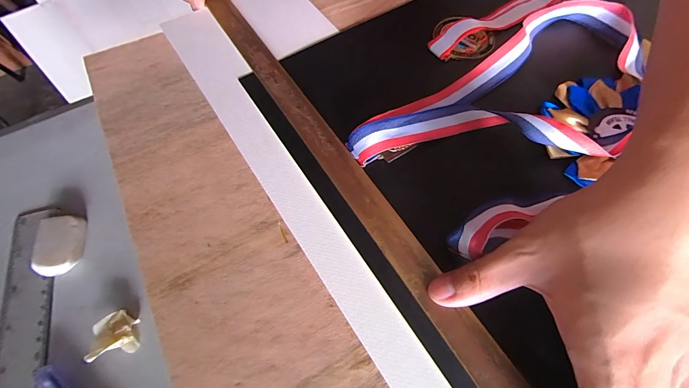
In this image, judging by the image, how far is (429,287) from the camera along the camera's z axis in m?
0.189

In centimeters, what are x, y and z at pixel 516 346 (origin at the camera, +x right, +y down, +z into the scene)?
(10.7, 9.5, 18.7)

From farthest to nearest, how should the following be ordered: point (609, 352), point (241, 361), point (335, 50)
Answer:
point (335, 50)
point (241, 361)
point (609, 352)

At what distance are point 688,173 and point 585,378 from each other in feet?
0.314

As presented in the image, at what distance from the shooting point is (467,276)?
17.5cm

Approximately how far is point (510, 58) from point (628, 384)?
246 millimetres

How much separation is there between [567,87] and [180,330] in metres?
0.348

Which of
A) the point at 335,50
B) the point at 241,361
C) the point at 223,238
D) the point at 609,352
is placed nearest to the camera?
the point at 609,352

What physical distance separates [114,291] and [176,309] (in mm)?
52

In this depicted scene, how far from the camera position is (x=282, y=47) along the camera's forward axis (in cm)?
29.0

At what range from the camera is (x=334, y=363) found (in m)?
0.179

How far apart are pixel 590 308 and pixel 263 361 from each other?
0.559 feet

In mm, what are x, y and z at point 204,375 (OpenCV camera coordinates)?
(-82, 106, 176)

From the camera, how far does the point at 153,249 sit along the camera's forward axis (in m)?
0.207

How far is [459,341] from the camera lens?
17.8cm

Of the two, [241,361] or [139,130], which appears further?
[139,130]

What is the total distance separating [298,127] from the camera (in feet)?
0.809

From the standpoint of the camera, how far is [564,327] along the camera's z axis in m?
0.143

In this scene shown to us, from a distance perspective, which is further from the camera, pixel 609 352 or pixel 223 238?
pixel 223 238

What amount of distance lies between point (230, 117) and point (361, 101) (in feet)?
0.442

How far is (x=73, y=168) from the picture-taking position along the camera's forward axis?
242mm

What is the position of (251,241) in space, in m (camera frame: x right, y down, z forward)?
(-0.066, 0.034, 0.211)
